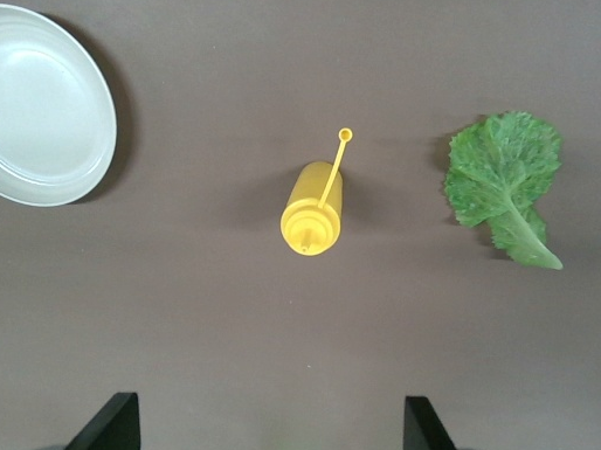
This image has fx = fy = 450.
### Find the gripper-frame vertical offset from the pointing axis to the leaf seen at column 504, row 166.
The gripper's vertical error to the leaf seen at column 504, row 166, expressed in its own frame, is 10.1 cm up.

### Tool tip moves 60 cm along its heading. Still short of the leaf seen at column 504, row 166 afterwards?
No

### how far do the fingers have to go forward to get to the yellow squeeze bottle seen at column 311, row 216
Moving straight along its axis, the tool tip reaches the level of the yellow squeeze bottle seen at column 311, row 216 after 18.7 cm.

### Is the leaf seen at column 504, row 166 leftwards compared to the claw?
No

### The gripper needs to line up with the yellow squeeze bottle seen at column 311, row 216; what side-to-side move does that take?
Measured sideways from the fingers, the position of the yellow squeeze bottle seen at column 311, row 216 is 1.7 cm right.

